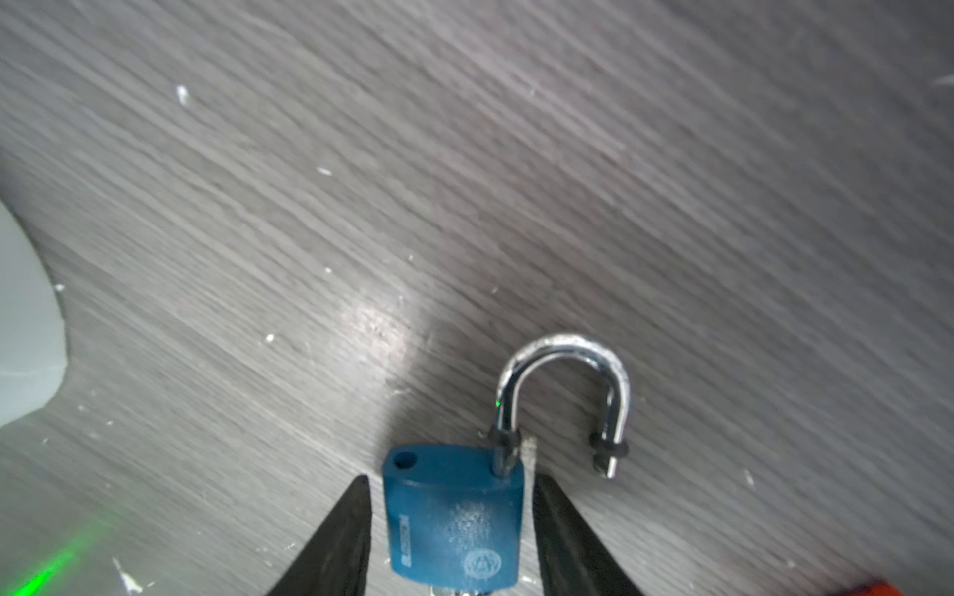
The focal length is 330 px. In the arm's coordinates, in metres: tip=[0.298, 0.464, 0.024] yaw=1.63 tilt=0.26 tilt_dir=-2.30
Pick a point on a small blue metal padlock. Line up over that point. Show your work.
Small blue metal padlock: pixel (452, 487)
Going straight down, the gripper lands at: (454, 491)
Error right in the picture ≈ 0.002 m
Error up in the picture ≈ 0.009 m
Picture right, in the arm's axes = (cos(yaw), sin(yaw)) = (cos(1.63), sin(1.63)) = (-0.059, 0.998)
Picture up, in the arm's axes = (-sin(yaw), cos(yaw)) = (-0.998, -0.059)
Move = error right * picture right + error up * picture up = 0.002 * (-0.059, 0.998) + 0.009 * (-0.998, -0.059) = (-0.009, 0.001) m
Target = tip + move = (0.298, 0.464) + (-0.009, 0.001) = (0.289, 0.465) m
Length of the move = sqrt((-0.009)^2 + 0.001^2) = 0.009 m
Lined up before moving (within 0.02 m)? 0.009 < 0.02, so yes
